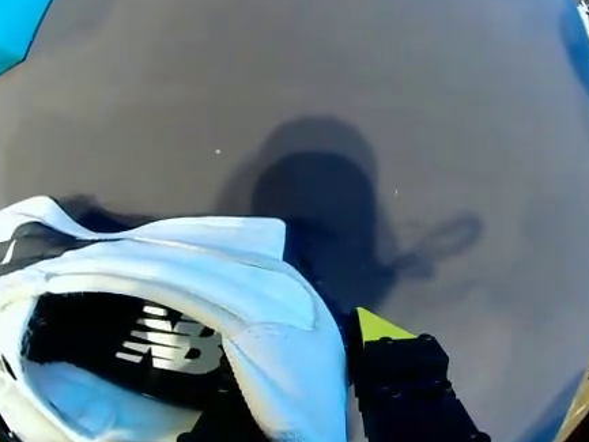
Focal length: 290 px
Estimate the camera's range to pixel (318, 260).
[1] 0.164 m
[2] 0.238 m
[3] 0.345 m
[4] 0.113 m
[1] 0.164 m
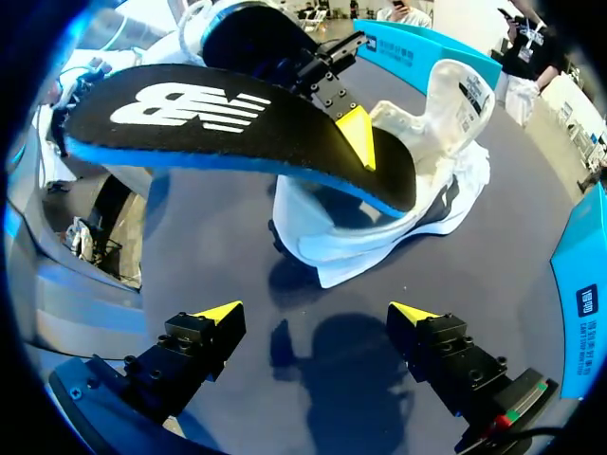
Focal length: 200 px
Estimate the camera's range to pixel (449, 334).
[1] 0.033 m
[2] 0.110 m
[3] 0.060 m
[3] 0.060 m
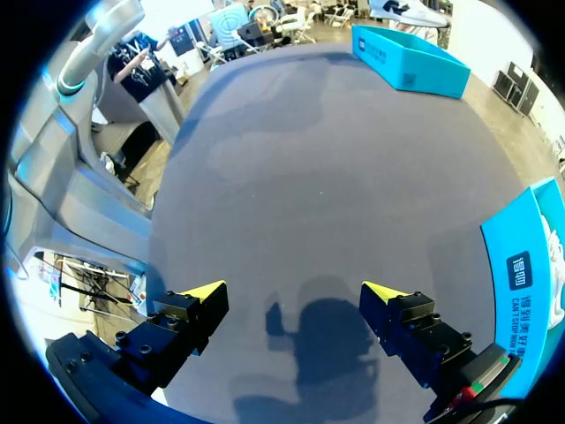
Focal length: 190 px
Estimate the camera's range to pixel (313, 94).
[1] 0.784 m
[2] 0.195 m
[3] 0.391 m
[3] 0.391 m
